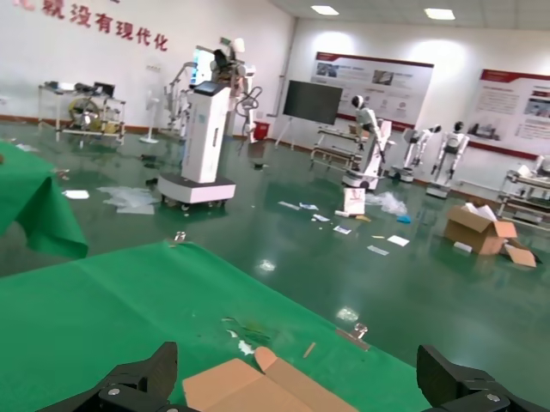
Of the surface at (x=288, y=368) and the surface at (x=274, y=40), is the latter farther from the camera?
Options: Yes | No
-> Yes
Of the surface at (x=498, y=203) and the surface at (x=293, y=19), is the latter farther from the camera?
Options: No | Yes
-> Yes
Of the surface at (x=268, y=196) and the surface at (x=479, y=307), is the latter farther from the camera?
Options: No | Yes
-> No
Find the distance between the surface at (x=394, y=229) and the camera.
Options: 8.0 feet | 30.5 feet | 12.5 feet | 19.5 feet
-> 12.5 feet
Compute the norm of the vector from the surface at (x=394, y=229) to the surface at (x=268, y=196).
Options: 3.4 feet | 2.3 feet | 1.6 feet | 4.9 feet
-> 4.9 feet
